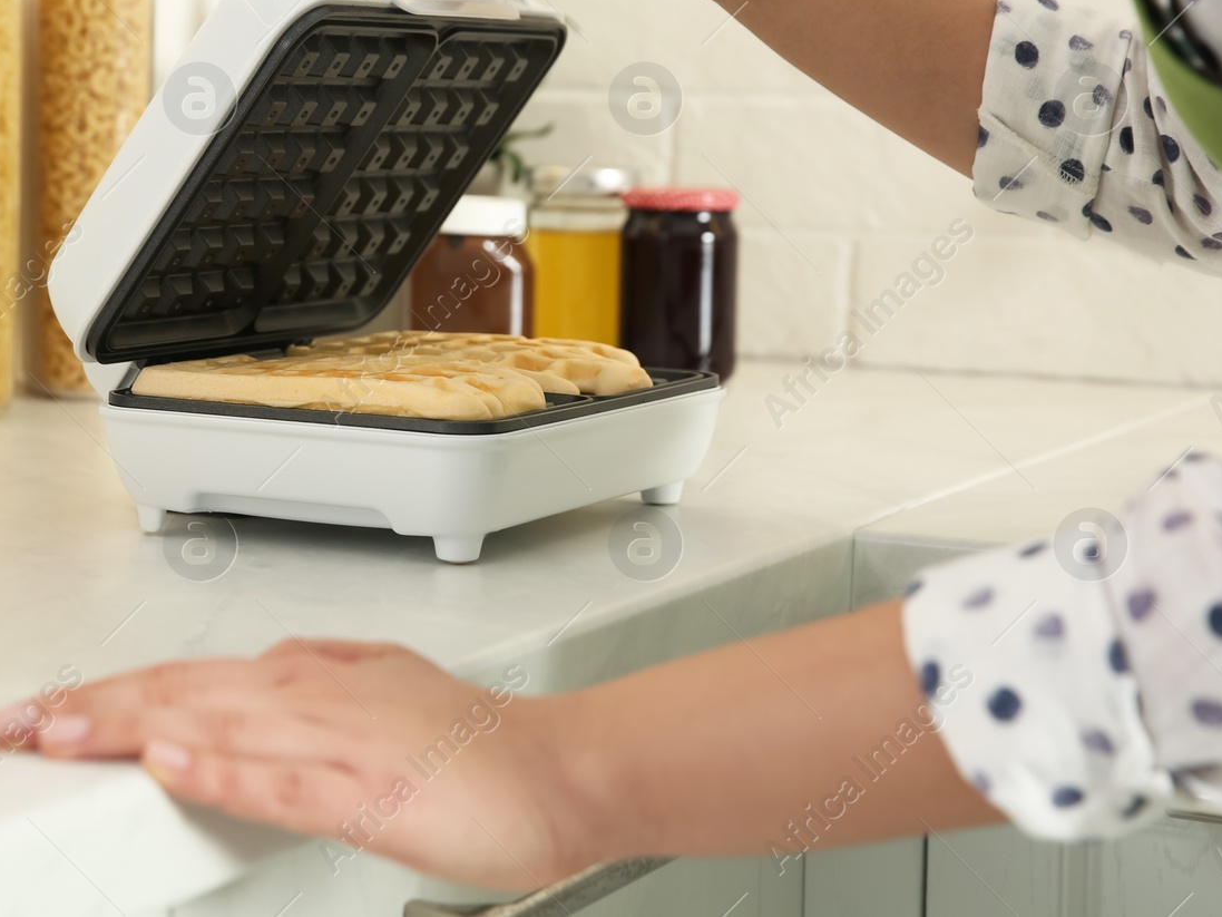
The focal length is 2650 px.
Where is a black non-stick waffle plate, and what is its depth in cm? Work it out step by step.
Pixel: (434, 427)
Edge pixels: (108, 400), (713, 384)
Size in pixels = sqrt((713 - 108)^2 + (400 - 384)^2) = 605 px
Real size: about 25.5 cm
Depth = focal length * real size / size in pixels = 2650 * 25.5 / 605 = 111.7 cm
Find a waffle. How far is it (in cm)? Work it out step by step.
Pixel: (404, 373)
Edge pixels: (134, 384), (651, 378)
Size in pixels = sqrt((651 - 134)^2 + (384 - 378)^2) = 517 px
Real size: about 21.8 cm
Depth = focal length * real size / size in pixels = 2650 * 21.8 / 517 = 111.7 cm
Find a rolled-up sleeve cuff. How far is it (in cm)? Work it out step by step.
Pixel: (1034, 694)
Edge pixels: (955, 563), (1118, 830)
Size in pixels = sqrt((1118 - 955)^2 + (830 - 563)^2) = 313 px
Real size: about 9.3 cm
Depth = focal length * real size / size in pixels = 2650 * 9.3 / 313 = 78.7 cm
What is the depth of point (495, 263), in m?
1.558
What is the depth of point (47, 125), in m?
1.523
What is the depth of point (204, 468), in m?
1.102
